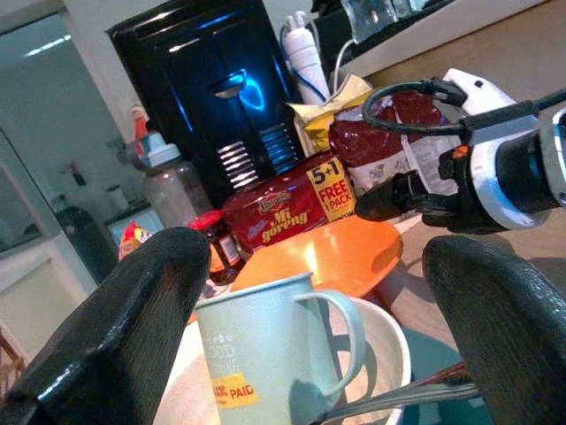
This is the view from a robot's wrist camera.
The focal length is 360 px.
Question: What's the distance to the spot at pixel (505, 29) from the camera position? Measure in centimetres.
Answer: 35.7 centimetres.

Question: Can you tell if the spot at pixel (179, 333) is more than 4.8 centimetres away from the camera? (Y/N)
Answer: Y.

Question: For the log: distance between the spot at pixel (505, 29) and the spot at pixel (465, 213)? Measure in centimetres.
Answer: 25.0 centimetres.

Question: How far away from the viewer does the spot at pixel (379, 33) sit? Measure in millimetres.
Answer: 575 millimetres.

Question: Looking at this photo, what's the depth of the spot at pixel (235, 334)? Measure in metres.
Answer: 0.203 metres.

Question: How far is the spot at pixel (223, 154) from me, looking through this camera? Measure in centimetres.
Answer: 67.1 centimetres.

